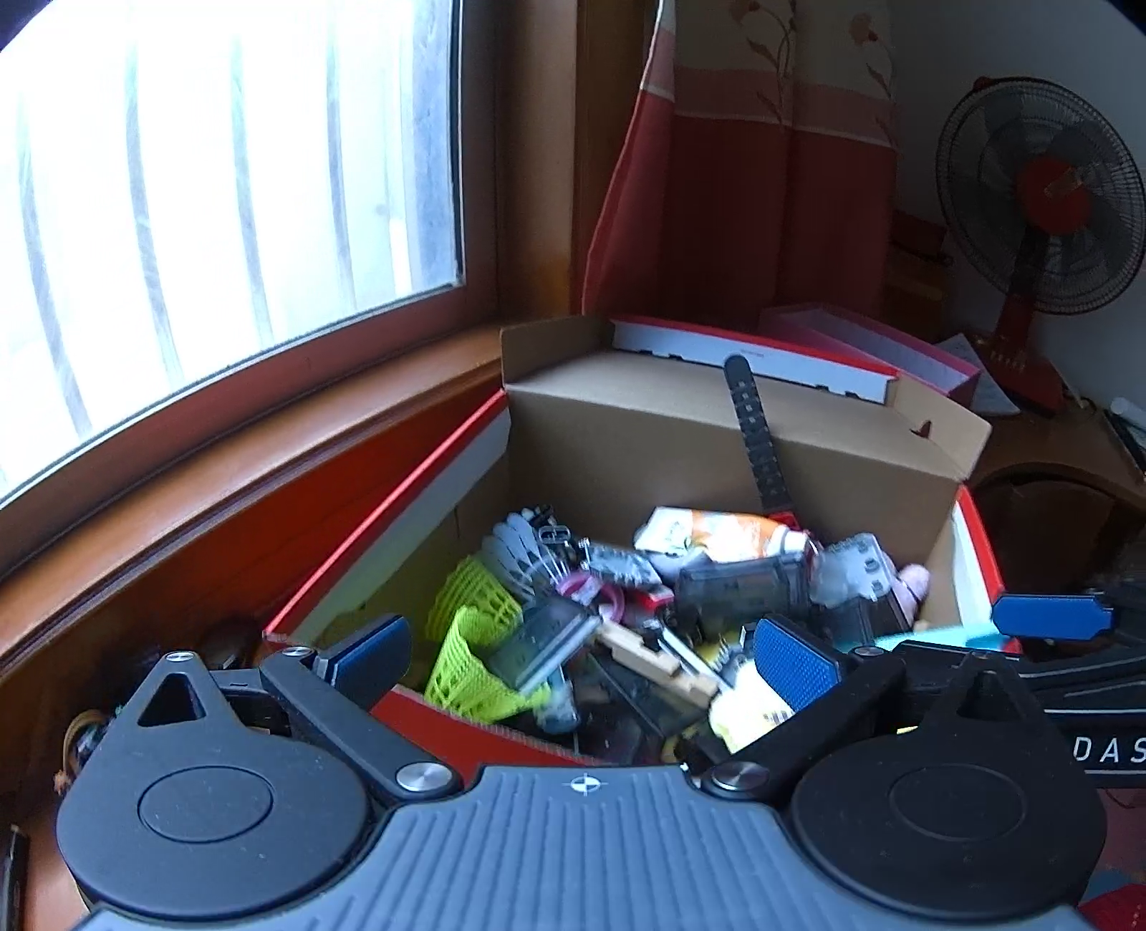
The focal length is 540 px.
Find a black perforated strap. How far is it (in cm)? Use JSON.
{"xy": [755, 437], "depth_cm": 32.7}
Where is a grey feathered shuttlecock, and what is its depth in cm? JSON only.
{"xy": [513, 548], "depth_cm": 34.8}
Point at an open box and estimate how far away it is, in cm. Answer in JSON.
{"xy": [716, 445], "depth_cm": 34.4}
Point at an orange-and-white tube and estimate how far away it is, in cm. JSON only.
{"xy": [716, 534], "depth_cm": 34.8}
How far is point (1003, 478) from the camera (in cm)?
56.7
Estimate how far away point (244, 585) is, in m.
0.324
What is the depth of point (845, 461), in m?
0.320
